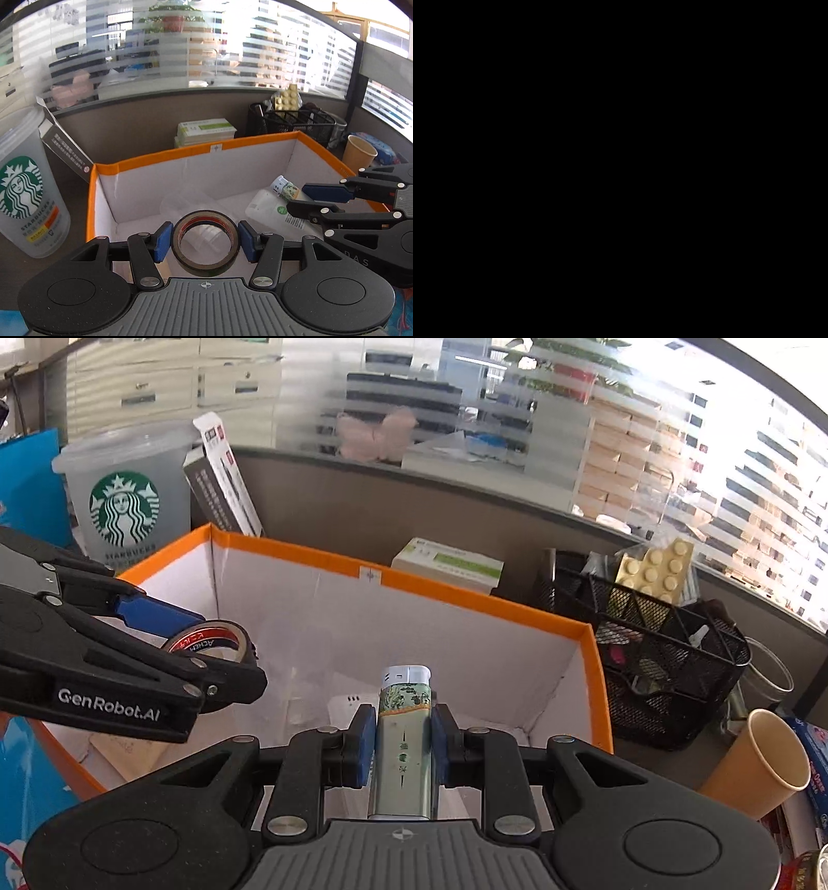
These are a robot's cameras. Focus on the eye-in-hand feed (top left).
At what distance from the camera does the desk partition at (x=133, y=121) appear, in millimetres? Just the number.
308
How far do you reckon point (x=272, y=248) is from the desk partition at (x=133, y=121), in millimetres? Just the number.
304
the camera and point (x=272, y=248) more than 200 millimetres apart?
No
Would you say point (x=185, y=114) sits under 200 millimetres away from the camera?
No
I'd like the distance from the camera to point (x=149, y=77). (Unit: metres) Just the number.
0.278
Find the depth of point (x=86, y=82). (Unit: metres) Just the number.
0.240
